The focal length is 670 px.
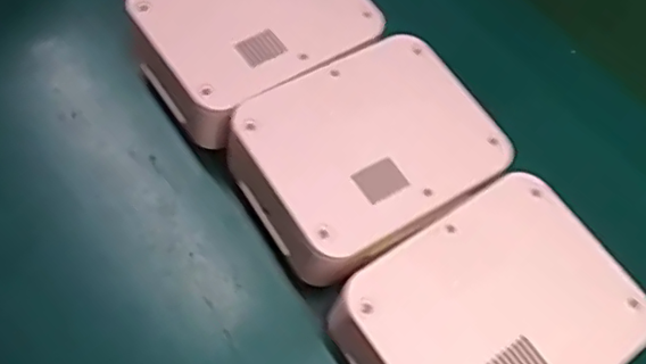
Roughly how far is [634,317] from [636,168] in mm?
148

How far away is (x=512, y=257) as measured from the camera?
33.7 centimetres

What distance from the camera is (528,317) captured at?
12.77 inches

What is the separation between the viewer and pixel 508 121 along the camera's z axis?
1.454 feet

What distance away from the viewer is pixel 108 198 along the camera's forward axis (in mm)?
378

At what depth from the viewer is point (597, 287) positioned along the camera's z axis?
340mm

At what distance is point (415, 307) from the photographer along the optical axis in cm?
31.7

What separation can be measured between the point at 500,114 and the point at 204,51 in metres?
0.20

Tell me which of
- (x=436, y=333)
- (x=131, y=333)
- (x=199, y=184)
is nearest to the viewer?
(x=436, y=333)

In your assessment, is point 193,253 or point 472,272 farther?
point 193,253

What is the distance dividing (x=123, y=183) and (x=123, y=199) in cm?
1.2

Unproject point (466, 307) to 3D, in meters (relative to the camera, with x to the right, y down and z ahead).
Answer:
(0.065, 0.057, 0.321)

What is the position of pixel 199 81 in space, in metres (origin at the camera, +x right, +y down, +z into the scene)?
(-0.065, -0.053, 0.349)

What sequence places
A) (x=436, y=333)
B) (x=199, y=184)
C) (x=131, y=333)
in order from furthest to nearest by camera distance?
(x=199, y=184) > (x=131, y=333) > (x=436, y=333)

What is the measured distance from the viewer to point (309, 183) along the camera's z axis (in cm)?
33.2

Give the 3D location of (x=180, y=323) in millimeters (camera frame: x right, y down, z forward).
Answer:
(-76, 74, 357)

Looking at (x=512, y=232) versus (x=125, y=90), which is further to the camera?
(x=125, y=90)

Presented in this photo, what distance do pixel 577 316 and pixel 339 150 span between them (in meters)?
0.14

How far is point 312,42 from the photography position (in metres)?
0.38

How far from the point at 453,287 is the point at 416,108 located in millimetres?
99

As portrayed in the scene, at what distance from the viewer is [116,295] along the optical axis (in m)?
0.36

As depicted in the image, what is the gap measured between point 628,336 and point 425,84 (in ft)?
0.51

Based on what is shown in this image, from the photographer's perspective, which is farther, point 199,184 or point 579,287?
point 199,184
